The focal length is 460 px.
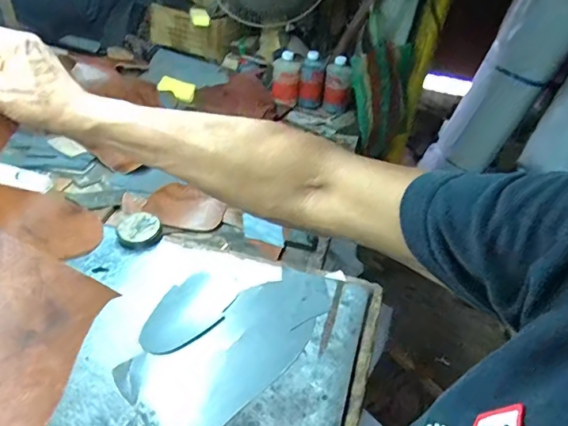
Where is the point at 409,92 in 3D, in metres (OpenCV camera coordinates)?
(0.388, -0.372, 1.409)

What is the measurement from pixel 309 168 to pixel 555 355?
21.6cm

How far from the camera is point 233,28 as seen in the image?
135.7 centimetres

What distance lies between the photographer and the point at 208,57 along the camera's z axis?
1.436 metres

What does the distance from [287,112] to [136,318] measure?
0.799 meters

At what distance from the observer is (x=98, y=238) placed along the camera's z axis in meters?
0.827

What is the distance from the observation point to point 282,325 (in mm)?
698

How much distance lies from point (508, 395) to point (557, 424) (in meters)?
0.031

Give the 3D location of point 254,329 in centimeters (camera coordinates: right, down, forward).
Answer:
(-4.4, 17.6, 68.8)

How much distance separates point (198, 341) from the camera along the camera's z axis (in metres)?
0.677

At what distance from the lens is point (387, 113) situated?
4.679 feet

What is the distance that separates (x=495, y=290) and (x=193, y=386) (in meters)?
0.470

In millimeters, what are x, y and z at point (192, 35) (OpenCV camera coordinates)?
(-284, -549, 1411)

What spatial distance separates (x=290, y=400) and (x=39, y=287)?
351mm

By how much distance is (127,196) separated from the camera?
3.099 ft

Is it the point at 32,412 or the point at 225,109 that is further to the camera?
the point at 225,109

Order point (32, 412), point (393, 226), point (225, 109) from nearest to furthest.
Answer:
point (393, 226), point (32, 412), point (225, 109)

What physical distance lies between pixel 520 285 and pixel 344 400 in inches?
16.29

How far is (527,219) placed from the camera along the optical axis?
243 mm

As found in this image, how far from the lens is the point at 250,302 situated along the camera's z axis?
728mm

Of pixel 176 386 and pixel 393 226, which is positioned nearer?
pixel 393 226

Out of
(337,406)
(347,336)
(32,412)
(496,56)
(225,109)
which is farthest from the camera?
(496,56)
